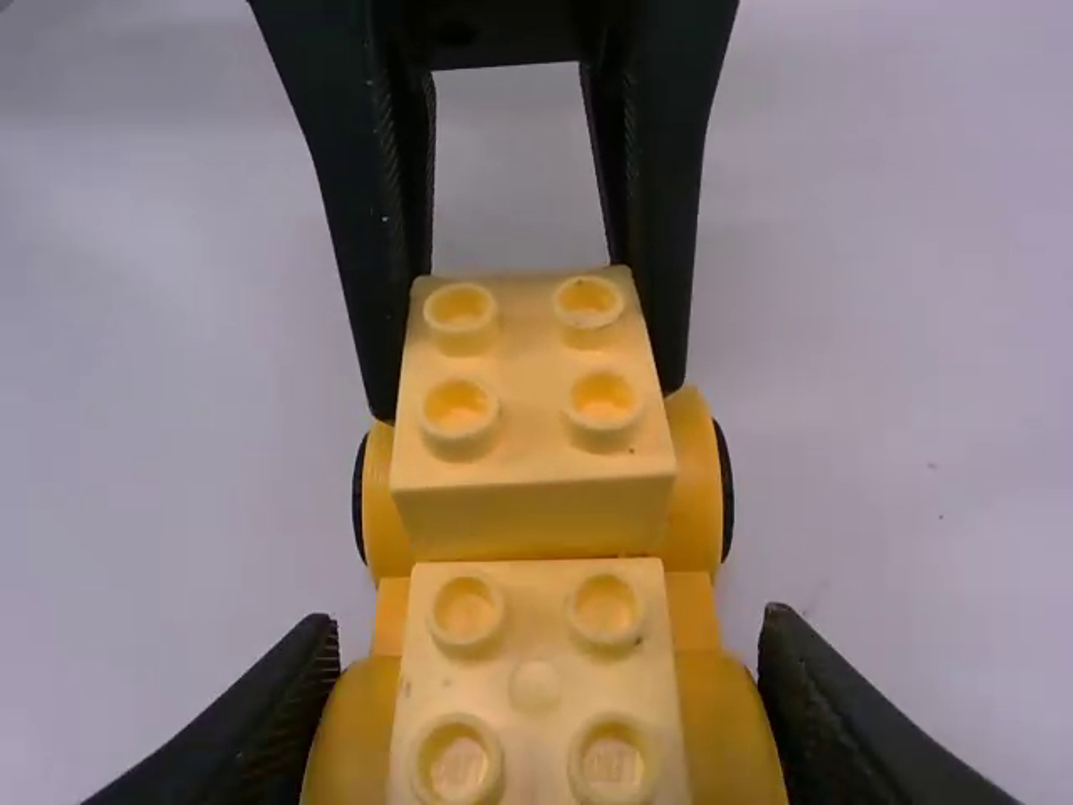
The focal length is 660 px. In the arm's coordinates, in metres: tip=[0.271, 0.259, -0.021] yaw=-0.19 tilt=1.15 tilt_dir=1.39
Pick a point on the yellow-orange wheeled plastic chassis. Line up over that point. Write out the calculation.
Yellow-orange wheeled plastic chassis: at (696, 487)
Going straight down, the gripper lands at: (543, 651)
Error right in the picture ≈ 0.024 m
Error up in the picture ≈ 0.019 m
Picture right, in the arm's axes = (cos(yaw), sin(yaw)) = (cos(-0.19), sin(-0.19)) = (0.982, -0.189)
Picture up, in the arm's axes = (-sin(yaw), cos(yaw)) = (0.189, 0.982)
Move = error right × picture right + error up × picture up = 0.024 × (0.982, -0.189) + 0.019 × (0.189, 0.982) = (0.027, 0.014) m
Target = tip + move = (0.271, 0.259) + (0.027, 0.014) = (0.298, 0.273) m
Distance to move = √(0.027² + 0.014²) = 0.030 m
Lined up before the move (within 0.02 m)? 0.030 ≥ 0.02, so no
